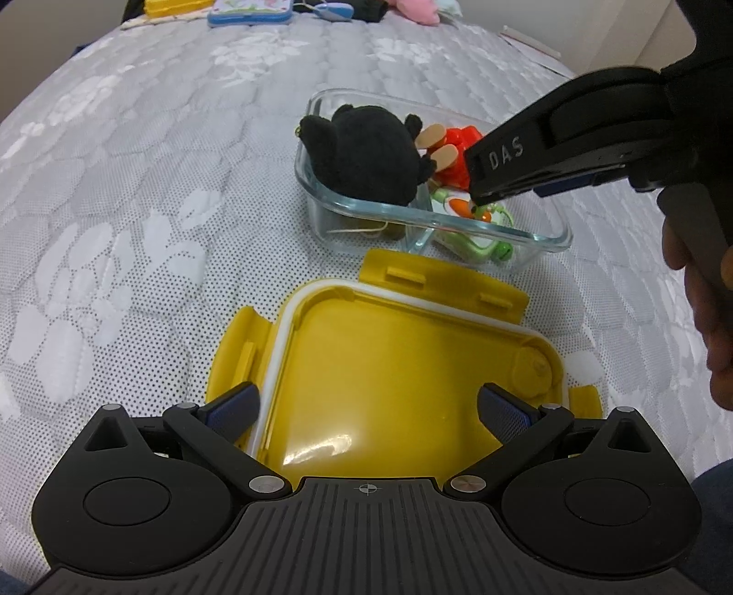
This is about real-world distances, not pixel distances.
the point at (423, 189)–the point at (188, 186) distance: 16.6 cm
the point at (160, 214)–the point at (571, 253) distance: 34.3 cm
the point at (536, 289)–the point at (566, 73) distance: 108.3 cm
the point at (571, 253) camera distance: 28.1 cm
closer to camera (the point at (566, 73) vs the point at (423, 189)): the point at (423, 189)
